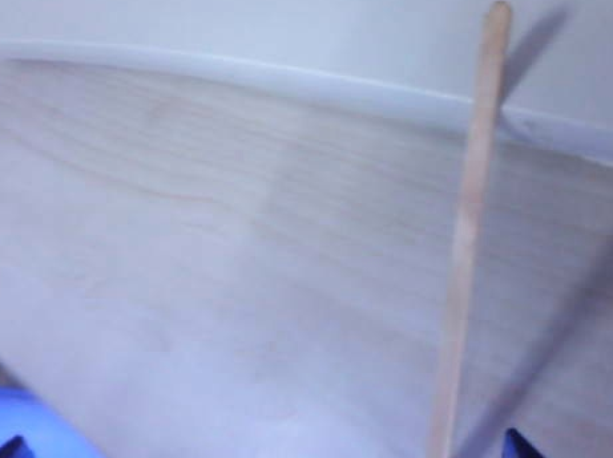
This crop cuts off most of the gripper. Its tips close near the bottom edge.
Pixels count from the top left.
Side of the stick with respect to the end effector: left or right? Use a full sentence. From the hand's current position, the stick is to the right.
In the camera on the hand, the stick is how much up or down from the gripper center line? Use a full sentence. In the end effector frame, the vertical misalignment between the approach axis and the stick is 0.043 m up.
